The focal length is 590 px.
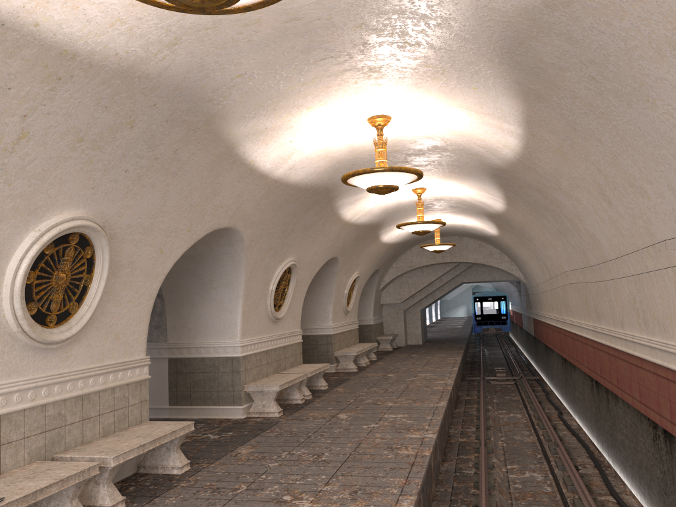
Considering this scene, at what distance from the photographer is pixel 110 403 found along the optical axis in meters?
6.07

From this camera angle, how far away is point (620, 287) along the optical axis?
7.31 m

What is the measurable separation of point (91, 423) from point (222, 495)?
59.0 inches

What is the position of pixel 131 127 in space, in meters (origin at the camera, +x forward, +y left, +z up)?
(5.04, 1.78, 1.08)

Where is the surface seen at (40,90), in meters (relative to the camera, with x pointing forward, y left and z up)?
(4.05, 2.06, 1.13)

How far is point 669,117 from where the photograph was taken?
12.4ft

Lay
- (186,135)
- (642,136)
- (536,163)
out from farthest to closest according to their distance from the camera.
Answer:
(536,163) → (186,135) → (642,136)

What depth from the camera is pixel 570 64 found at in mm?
4243

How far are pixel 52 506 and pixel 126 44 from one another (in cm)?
368

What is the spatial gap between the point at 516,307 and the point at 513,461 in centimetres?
2087

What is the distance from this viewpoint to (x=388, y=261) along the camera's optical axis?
66.4 feet

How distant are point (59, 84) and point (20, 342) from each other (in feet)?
7.27

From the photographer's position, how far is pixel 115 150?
5.10m

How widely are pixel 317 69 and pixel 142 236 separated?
253 cm

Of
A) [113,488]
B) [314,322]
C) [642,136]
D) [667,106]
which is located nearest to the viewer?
[667,106]

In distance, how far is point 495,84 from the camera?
5.42 metres

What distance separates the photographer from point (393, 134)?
797 centimetres

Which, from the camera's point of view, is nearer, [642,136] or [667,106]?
[667,106]

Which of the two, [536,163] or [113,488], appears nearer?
[113,488]

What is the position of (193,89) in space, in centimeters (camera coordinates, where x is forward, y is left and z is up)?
(514, 127, 144)

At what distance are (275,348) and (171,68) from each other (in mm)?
7079

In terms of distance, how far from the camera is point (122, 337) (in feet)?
20.7
